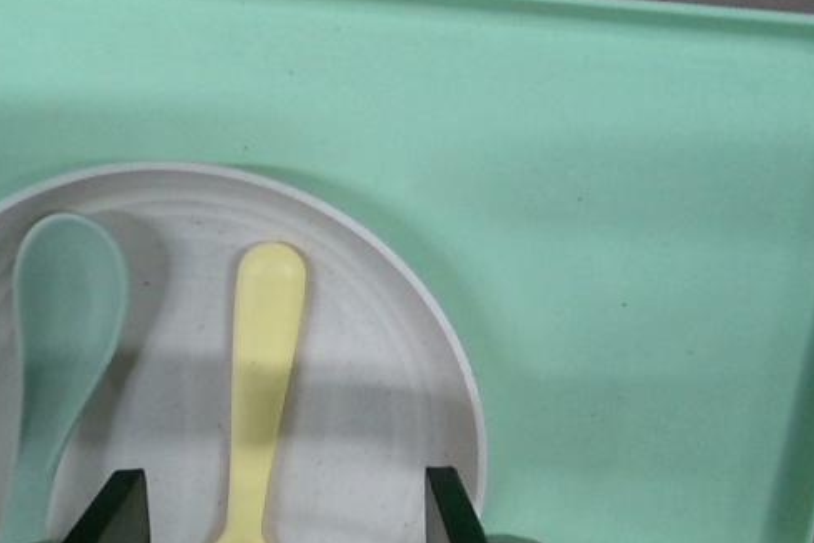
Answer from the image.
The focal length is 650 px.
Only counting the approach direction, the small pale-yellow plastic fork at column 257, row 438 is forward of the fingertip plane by 5.5 centimetres.
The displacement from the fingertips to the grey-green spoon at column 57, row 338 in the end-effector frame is 7.5 centimetres left, 2.9 centimetres up and 4.5 centimetres forward.
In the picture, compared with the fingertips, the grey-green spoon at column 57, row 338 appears higher.
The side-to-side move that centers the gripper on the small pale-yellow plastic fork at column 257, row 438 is 1.3 centimetres left.
